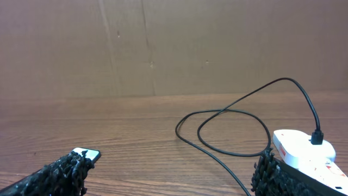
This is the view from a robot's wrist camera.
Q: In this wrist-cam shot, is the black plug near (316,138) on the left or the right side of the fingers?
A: right
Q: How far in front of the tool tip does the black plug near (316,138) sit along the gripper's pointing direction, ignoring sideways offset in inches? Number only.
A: 6
